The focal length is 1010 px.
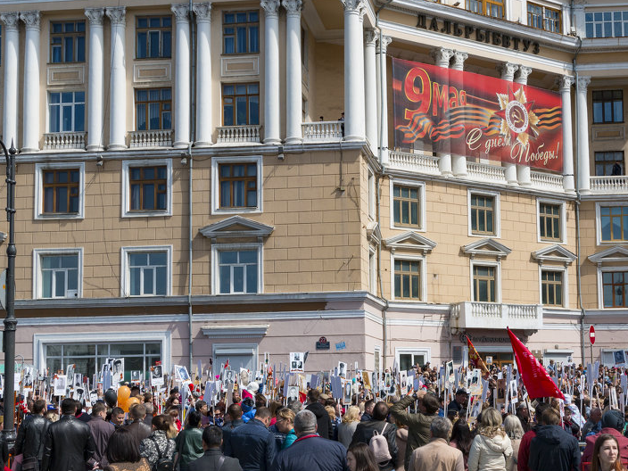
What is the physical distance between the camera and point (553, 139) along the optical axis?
50210mm

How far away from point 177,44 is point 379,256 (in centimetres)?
1275

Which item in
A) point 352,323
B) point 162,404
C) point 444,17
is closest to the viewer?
point 162,404

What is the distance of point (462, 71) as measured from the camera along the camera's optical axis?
1849 inches

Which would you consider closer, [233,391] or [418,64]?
[233,391]

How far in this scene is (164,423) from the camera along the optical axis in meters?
14.4

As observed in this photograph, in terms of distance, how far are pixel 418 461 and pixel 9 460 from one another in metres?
9.16

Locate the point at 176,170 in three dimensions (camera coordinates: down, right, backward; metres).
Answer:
(-2.65, -5.65, -42.32)

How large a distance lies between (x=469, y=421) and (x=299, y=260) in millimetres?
23113

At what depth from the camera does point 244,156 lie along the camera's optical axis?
137 feet

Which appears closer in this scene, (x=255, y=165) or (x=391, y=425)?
(x=391, y=425)

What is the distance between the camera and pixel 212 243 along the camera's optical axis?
137 feet

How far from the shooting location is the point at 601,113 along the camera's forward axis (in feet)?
179

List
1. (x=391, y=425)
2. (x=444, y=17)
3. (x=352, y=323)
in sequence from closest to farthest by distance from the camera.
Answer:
1. (x=391, y=425)
2. (x=352, y=323)
3. (x=444, y=17)

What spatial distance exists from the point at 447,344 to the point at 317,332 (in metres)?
9.15

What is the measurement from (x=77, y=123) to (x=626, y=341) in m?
28.7

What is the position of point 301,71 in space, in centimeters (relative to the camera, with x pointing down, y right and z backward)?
(-685, -52, -4279)

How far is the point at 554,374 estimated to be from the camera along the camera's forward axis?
33.8 meters

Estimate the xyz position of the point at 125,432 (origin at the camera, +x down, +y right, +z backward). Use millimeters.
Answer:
(1778, -1699, -9239)

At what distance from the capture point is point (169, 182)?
42260 millimetres

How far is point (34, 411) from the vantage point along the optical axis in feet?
53.8

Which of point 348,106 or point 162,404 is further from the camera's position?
point 348,106

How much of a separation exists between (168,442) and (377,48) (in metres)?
35.7
